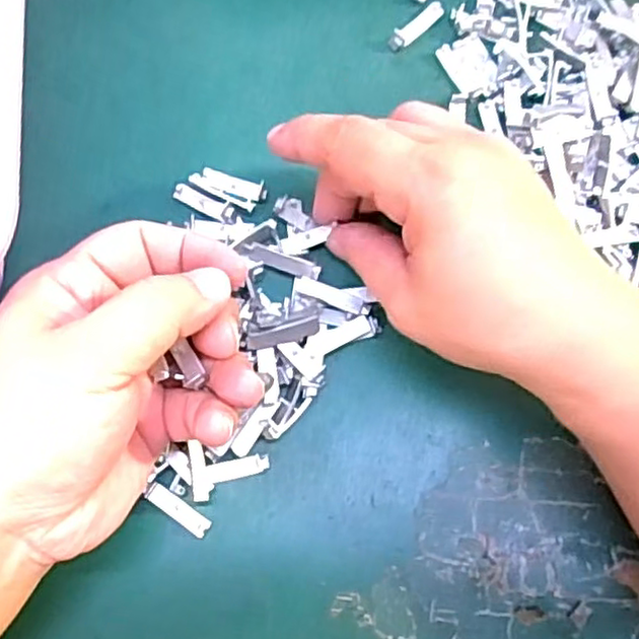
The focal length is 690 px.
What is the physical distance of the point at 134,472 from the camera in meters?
0.21

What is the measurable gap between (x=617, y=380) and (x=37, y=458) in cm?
16.9

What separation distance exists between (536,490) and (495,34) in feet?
0.65

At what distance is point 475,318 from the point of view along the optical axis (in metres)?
0.22

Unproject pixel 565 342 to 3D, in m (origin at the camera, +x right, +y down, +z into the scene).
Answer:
(0.075, 0.007, 0.214)

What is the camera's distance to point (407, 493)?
0.862ft

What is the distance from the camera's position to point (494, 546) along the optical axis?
25.8cm

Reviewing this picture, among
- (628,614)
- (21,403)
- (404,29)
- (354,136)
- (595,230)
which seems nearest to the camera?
(21,403)

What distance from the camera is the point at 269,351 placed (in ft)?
0.87

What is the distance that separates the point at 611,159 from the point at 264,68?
154mm

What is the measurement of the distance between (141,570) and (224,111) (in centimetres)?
19.6

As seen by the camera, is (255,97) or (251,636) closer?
(251,636)

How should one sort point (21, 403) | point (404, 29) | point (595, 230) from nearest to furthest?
point (21, 403), point (595, 230), point (404, 29)

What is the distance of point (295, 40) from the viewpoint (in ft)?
1.04

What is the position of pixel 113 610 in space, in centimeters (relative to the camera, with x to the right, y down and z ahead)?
(-7.6, 10.7, 24.2)

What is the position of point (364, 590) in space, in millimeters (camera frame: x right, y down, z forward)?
(17, 102, 250)

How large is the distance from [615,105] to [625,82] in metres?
0.01

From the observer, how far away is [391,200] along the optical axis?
224mm

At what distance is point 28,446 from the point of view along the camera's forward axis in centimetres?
17.5

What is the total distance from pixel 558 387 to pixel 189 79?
0.673ft

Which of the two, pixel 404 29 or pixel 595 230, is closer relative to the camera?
pixel 595 230

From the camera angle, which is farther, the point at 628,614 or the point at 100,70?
the point at 100,70

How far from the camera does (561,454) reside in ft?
0.89
